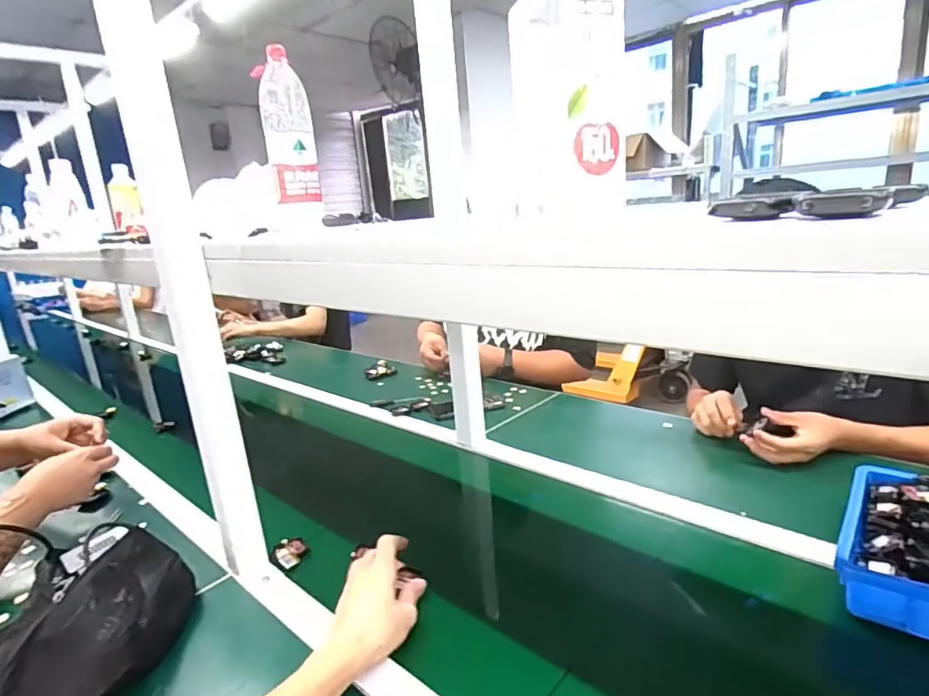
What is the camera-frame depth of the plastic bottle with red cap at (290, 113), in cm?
97.4
